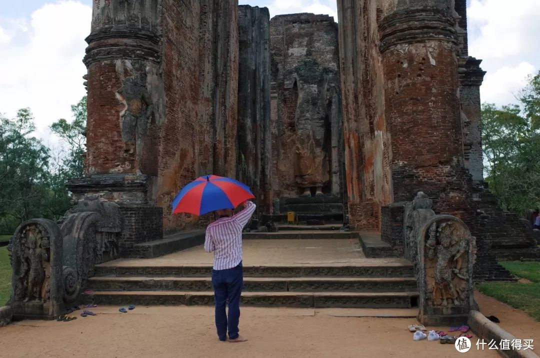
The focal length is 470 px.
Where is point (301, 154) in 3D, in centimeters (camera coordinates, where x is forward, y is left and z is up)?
(2227, -149, 118)

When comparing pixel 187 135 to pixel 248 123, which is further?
pixel 248 123

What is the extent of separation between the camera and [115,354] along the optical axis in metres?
4.21

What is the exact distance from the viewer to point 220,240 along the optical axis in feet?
14.6

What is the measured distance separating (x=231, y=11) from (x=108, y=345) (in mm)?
12972

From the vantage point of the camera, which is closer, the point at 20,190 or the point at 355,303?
the point at 355,303

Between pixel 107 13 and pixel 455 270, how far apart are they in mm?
7766

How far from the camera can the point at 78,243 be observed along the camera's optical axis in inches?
257

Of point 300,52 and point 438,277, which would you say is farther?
point 300,52

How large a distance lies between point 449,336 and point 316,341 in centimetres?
131

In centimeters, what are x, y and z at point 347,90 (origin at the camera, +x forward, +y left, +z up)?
(1385, -230, 261)

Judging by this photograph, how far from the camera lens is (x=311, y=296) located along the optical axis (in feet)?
19.4

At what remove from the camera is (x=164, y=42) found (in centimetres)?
1034

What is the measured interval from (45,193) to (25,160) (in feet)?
6.54

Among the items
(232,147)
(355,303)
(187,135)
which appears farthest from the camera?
(232,147)

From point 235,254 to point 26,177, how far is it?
22.3 meters

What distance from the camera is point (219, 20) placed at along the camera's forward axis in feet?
47.4

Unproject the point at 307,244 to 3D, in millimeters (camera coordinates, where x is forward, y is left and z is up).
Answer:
(10445, -831, -1467)

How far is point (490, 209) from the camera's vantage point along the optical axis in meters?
12.6

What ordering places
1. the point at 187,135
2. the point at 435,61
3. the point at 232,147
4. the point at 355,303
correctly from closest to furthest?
the point at 355,303 → the point at 435,61 → the point at 187,135 → the point at 232,147

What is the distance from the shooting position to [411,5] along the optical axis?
8.24 meters

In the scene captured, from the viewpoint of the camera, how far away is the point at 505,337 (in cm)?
398

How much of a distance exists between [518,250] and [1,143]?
2240 cm
